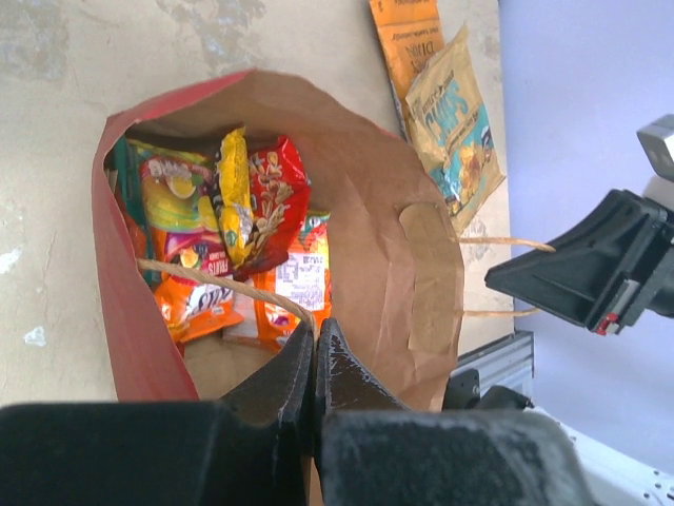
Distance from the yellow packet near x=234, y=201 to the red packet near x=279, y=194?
~47 mm
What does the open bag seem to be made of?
It looks like it is made of paper, brown on the inside and red on the outside.
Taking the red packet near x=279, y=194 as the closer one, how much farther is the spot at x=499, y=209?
~413 mm
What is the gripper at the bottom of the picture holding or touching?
A bag's twisted cord handle
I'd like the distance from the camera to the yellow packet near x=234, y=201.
~347 mm
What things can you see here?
A paper bag with colourful snack packets inside, two more packets on the surface beside it, and black robot grippers.
